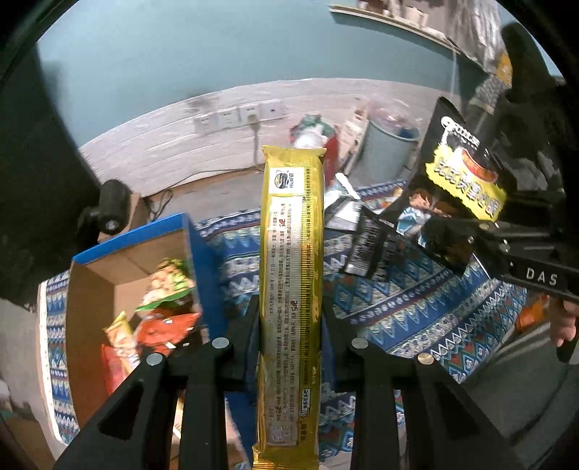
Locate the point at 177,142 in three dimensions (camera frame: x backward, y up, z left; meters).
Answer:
(-0.718, 0.393, 0.428)

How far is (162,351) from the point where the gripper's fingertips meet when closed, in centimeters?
13.0

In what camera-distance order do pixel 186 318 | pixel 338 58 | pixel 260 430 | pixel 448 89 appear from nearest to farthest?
1. pixel 260 430
2. pixel 186 318
3. pixel 338 58
4. pixel 448 89

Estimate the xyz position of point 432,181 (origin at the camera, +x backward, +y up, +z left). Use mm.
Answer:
(-128, 44, -102)

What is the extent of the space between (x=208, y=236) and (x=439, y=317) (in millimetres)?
409

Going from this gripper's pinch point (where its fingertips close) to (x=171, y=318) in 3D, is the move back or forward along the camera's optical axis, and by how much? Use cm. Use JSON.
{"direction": "forward", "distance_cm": 4.1}

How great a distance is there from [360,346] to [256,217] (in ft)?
1.012

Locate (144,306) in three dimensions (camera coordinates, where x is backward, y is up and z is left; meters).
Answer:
(-0.207, -0.071, 0.163)

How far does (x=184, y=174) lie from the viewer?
0.856 m

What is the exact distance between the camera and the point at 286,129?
833 millimetres

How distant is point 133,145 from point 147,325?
2.622 ft

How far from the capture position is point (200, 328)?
170mm

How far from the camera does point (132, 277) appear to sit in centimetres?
30.8

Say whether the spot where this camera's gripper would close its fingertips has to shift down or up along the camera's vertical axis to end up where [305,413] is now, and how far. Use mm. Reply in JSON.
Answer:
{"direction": "down", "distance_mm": 53}

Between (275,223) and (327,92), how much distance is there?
860mm

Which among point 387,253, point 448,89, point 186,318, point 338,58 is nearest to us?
point 186,318

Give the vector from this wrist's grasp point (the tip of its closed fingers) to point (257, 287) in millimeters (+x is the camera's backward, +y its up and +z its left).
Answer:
(-174, -27, 42)

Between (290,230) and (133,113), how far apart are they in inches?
32.52

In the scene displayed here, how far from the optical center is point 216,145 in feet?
2.614

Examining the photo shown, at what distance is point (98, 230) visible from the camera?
65.1cm

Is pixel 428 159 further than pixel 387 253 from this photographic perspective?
No

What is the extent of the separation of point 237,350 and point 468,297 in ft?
1.417

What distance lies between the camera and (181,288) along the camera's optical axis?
226 millimetres

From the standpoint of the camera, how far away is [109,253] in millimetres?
244

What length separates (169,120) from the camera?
2.065 feet

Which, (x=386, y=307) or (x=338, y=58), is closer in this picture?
(x=386, y=307)

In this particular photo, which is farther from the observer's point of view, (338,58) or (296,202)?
(338,58)
